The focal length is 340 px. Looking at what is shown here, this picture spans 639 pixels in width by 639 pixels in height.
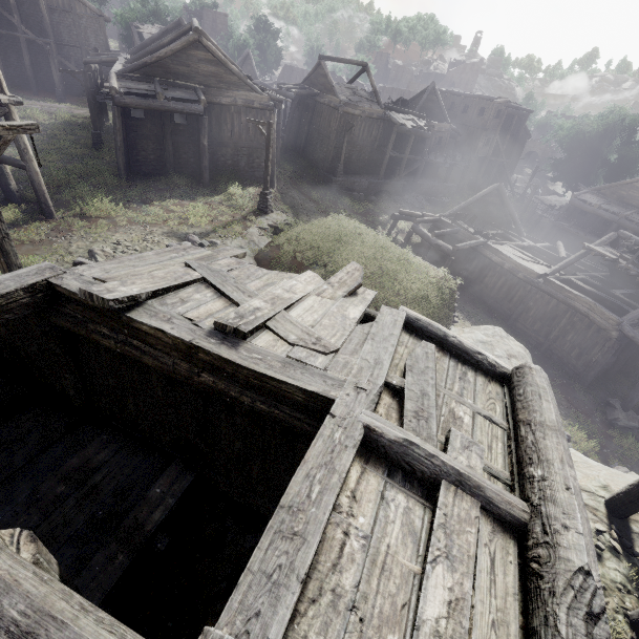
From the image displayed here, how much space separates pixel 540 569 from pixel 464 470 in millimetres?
873

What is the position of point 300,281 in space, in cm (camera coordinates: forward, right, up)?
(625, -35, 71)

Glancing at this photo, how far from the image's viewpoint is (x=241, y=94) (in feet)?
70.7

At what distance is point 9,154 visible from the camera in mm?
20802

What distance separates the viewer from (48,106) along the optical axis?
31770 mm

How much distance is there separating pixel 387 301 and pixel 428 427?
1132cm

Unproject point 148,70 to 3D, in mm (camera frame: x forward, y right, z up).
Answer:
(19214, -9851, 14339)

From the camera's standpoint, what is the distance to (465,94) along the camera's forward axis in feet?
127

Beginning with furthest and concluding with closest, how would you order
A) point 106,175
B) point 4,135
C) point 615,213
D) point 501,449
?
point 615,213 → point 106,175 → point 4,135 → point 501,449

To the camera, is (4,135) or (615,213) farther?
(615,213)

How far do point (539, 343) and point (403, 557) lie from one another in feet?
69.4

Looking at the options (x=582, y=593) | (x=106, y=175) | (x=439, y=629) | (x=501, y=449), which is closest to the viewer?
(x=439, y=629)

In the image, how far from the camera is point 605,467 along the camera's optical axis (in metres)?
9.51

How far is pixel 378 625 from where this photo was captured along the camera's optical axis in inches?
93.8

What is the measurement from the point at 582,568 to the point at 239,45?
7056 cm

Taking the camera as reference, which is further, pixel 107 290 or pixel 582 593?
pixel 107 290

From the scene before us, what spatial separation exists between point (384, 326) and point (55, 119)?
3946 cm

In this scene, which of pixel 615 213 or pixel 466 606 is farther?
pixel 615 213

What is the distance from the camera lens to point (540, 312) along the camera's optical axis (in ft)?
64.7

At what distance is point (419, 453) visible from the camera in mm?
3291

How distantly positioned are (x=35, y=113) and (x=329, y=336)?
38.2 m

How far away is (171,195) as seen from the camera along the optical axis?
19637 mm

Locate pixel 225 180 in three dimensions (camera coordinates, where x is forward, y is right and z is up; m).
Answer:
(23.02, -6.50, 9.55)
